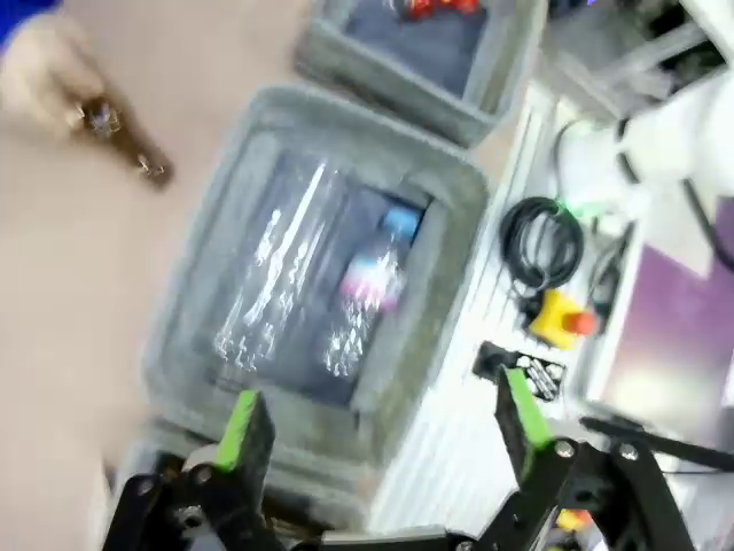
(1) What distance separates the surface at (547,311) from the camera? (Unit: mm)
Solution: In this image, the depth of the surface at (547,311) is roughly 610 millimeters.
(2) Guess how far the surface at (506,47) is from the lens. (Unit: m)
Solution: The camera sees the surface at (506,47) at a depth of 0.444 meters.
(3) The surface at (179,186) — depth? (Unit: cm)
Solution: Seen from the camera, the surface at (179,186) lies at a depth of 36.7 centimeters.
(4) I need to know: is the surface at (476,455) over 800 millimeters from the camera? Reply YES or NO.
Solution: NO
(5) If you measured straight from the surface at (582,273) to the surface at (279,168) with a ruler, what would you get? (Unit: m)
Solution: The surface at (279,168) lies at a distance from the surface at (582,273) of about 0.562 meters.
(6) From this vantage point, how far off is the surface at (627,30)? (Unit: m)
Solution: The surface at (627,30) appears at a camera distance of 1.627 meters.
